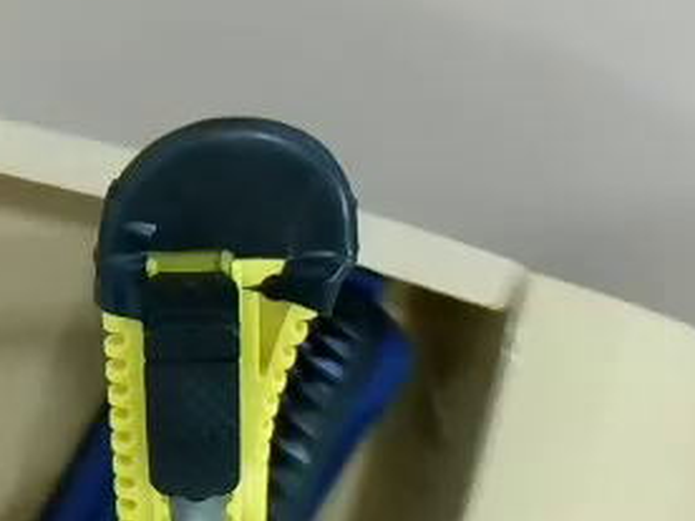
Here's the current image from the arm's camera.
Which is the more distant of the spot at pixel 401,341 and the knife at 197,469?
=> the spot at pixel 401,341
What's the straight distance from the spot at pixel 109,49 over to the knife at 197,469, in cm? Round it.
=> 23 centimetres
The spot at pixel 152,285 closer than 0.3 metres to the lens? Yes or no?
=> yes
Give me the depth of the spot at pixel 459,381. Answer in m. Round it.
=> 0.29 metres
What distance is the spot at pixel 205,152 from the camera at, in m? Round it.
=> 0.12 metres
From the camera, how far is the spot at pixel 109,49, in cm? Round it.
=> 32 centimetres
